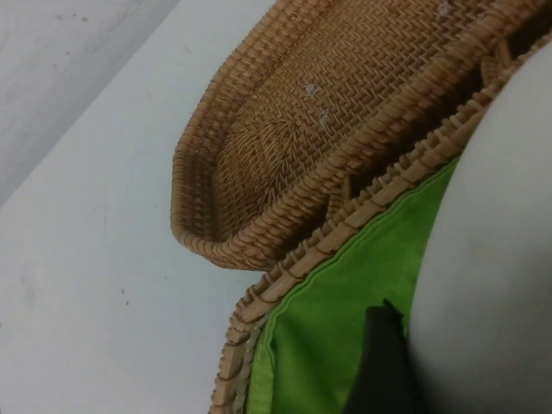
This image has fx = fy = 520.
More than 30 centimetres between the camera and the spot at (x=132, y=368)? yes
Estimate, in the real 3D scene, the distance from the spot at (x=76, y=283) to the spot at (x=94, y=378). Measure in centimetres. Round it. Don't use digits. nine centimetres
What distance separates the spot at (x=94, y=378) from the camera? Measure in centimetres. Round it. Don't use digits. forty-six centimetres
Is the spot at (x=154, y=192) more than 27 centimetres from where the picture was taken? yes
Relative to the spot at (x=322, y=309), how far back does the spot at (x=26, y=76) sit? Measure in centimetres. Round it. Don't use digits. twenty-three centimetres
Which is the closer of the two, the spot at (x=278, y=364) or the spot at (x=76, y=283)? the spot at (x=278, y=364)
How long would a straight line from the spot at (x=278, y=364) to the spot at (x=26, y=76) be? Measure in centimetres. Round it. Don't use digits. thirty-five centimetres
